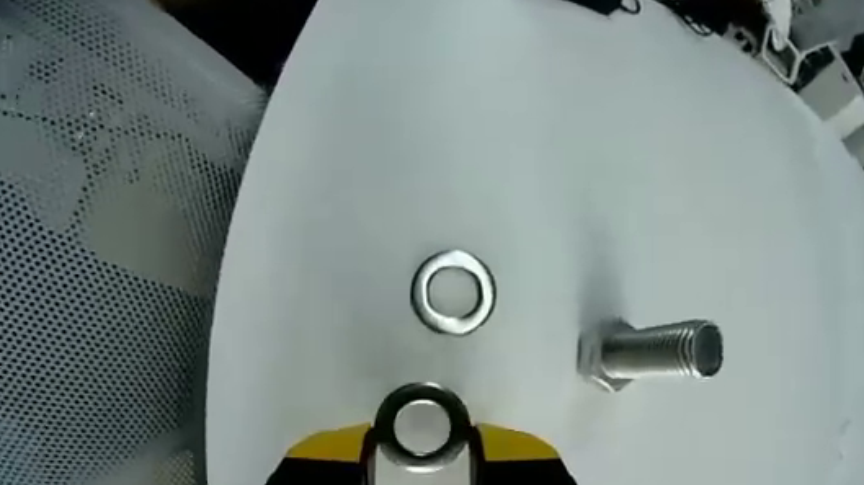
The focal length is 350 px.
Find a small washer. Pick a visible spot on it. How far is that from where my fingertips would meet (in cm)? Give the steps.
Where the fingertips would meet: pixel (436, 416), depth ≈ 12.8 cm
Small washer: pixel (454, 258), depth ≈ 15.0 cm
Ahead = object depth − fingertip depth = 15.0 − 12.8 = 2.2 cm
Right of the fingertips ≈ 0.9 cm
Down from the fingertips ≈ -6.3 cm
Total distance = √(ahead² + right² + down²) = √(2.2² + 0.9² + (-6.3)²) = 6.7 cm
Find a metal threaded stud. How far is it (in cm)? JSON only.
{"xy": [621, 355], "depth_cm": 11.2}
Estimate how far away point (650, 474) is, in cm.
12.4
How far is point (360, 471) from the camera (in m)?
0.08
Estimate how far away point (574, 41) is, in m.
0.18
